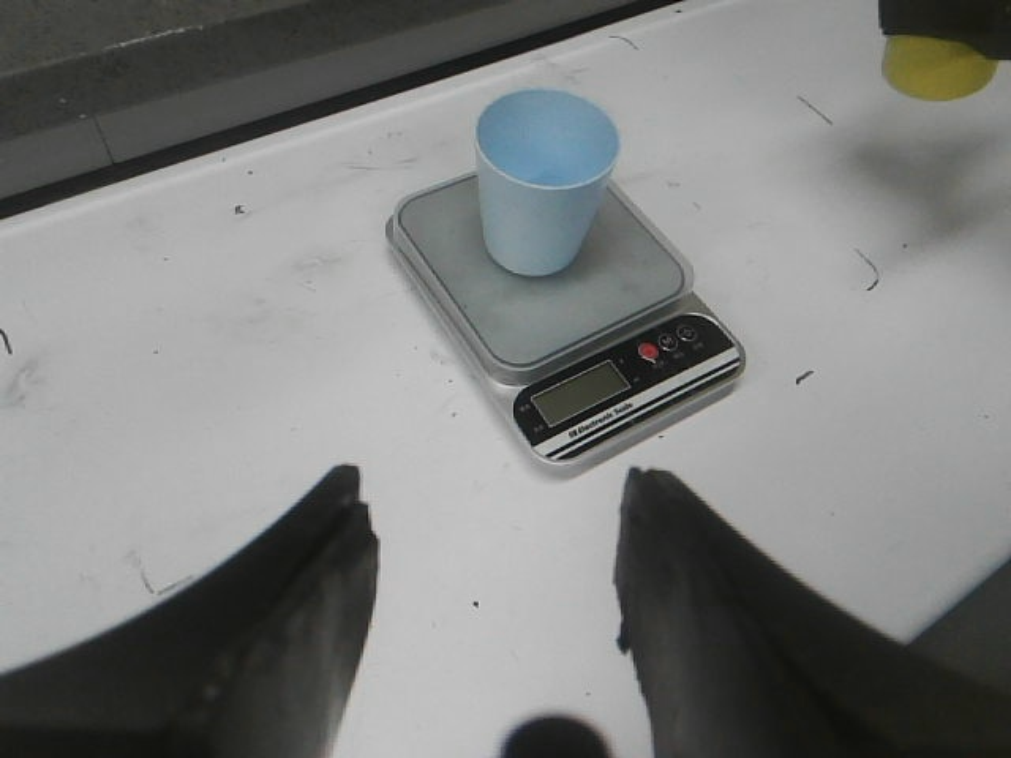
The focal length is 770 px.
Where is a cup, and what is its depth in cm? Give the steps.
Location: (545, 141)
Opposite edges: (547, 89), (547, 273)
Span in pixels = 273 - 89 = 184 px
Physical span ≈ 9.9 cm
Depth = focal length × physical span / span in pixels = 770 × 9.9 / 184 = 41.4 cm
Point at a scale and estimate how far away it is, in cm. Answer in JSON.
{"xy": [602, 351], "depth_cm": 43.8}
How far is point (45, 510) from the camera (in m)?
0.386
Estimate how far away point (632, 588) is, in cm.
11.3
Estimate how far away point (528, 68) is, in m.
0.621
